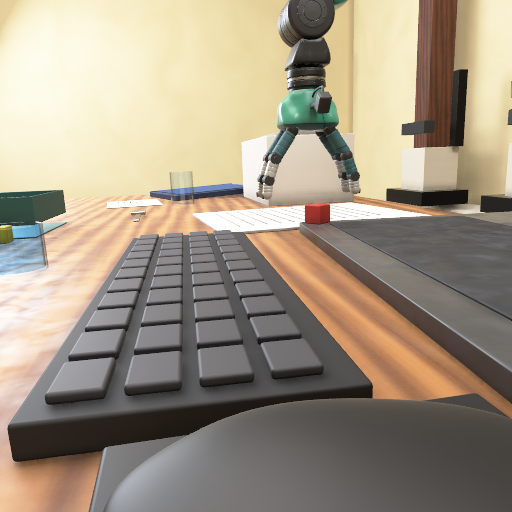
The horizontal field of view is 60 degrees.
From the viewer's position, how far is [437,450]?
11.4cm

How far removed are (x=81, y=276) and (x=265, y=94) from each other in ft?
9.148

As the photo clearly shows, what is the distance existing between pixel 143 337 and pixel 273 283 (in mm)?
147

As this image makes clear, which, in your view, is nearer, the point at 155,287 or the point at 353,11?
the point at 155,287

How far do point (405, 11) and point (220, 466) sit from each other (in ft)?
9.313

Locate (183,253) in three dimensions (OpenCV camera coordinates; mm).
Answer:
(-84, -3, 514)

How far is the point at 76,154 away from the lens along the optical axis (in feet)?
9.385

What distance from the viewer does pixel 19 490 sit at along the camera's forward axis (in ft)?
0.559

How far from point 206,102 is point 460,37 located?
1.577m

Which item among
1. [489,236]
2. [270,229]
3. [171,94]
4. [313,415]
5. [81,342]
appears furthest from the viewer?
[171,94]

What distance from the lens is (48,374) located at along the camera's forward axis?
22.6 centimetres

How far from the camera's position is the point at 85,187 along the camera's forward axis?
2.912 m

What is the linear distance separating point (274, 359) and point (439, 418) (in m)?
0.099

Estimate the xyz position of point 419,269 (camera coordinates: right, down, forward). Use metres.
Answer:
(0.145, 0.012, 0.393)

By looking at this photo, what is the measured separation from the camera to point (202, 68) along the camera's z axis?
2.916 m

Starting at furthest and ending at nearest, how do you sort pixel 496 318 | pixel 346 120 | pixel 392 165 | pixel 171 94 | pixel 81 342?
pixel 346 120, pixel 171 94, pixel 392 165, pixel 496 318, pixel 81 342

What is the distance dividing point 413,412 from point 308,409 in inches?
1.25

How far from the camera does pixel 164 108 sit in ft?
9.568

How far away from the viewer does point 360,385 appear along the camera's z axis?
20.5 centimetres

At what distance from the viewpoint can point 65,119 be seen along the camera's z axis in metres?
2.806

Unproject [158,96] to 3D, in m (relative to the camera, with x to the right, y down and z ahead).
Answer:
(-0.637, -1.043, 2.894)

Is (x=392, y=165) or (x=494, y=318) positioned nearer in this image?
(x=494, y=318)
